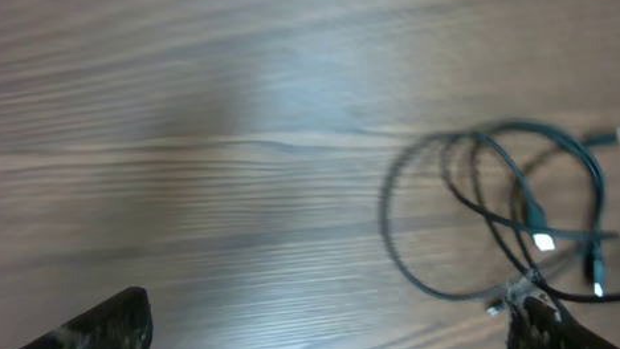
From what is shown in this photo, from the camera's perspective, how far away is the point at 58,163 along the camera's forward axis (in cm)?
29.7

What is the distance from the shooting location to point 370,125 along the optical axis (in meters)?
0.323

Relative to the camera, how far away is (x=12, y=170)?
29.3cm

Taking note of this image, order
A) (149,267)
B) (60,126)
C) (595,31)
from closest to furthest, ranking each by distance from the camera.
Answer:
(60,126) < (149,267) < (595,31)

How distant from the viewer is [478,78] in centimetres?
33.0

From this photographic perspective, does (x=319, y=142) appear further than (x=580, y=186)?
No

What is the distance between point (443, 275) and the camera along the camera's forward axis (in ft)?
1.140

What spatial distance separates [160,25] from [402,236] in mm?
233

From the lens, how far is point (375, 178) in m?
0.329

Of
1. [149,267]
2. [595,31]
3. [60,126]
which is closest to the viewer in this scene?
[60,126]

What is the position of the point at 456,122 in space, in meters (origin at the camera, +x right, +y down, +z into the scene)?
(0.116, -0.041, 0.332)

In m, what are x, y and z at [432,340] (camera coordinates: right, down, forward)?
(0.102, 0.137, 0.354)

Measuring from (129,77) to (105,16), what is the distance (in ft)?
0.137

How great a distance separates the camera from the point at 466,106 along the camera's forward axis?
0.332 m

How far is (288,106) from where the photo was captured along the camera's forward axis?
313mm

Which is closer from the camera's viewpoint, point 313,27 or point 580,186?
point 313,27

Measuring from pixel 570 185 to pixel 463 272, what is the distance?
120 mm

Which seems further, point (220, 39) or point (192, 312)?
point (192, 312)

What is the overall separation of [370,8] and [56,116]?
0.750 ft

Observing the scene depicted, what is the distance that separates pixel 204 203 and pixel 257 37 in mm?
123

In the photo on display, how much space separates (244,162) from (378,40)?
13.3 centimetres

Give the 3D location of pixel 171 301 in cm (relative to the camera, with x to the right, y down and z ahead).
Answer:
(-9.9, 9.2, 31.9)

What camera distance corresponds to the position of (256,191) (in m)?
0.318
